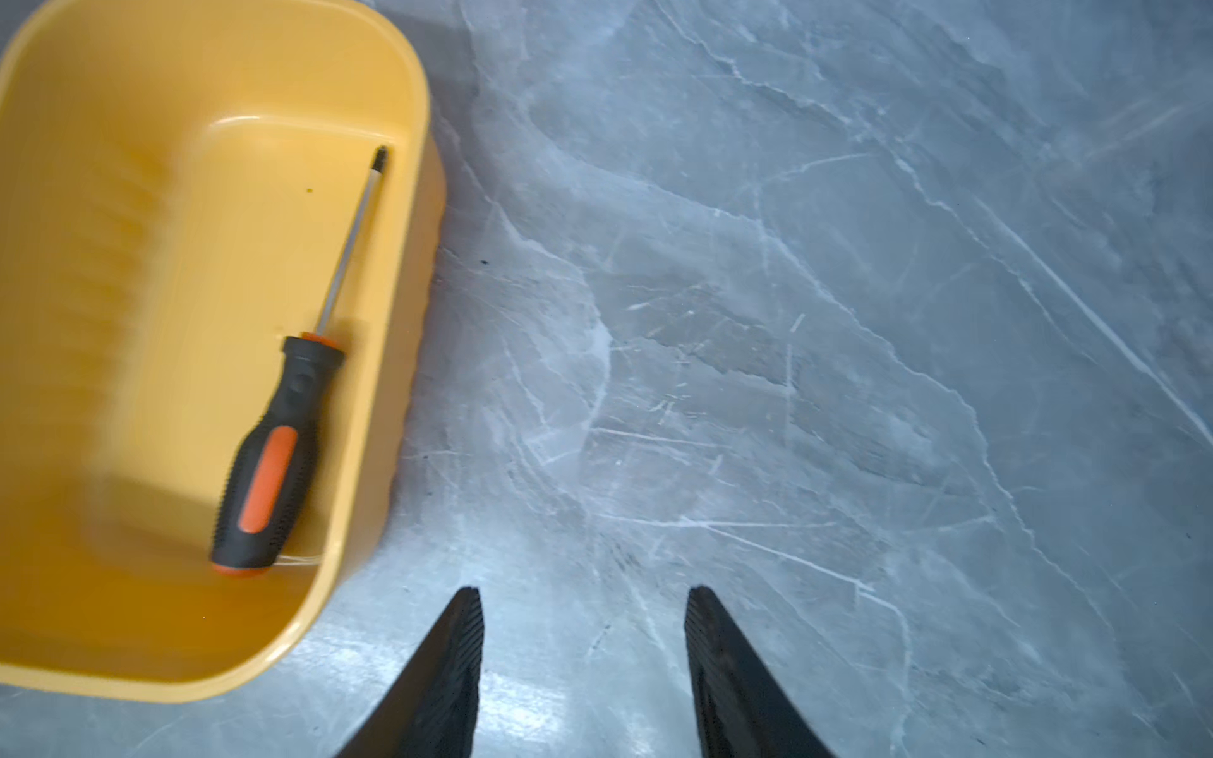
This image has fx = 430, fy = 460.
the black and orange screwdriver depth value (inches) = 7
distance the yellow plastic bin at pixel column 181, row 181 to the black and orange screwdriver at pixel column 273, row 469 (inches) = 6
